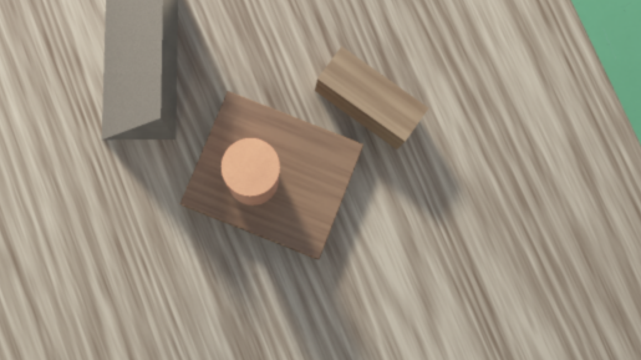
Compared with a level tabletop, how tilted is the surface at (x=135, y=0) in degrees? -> 55
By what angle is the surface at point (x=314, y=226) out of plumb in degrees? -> 90
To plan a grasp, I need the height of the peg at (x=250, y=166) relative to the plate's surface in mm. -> 57
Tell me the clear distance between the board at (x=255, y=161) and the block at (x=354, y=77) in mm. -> 13
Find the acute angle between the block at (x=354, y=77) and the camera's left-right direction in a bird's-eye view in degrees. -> 36
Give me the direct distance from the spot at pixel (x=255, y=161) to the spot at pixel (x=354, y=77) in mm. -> 92
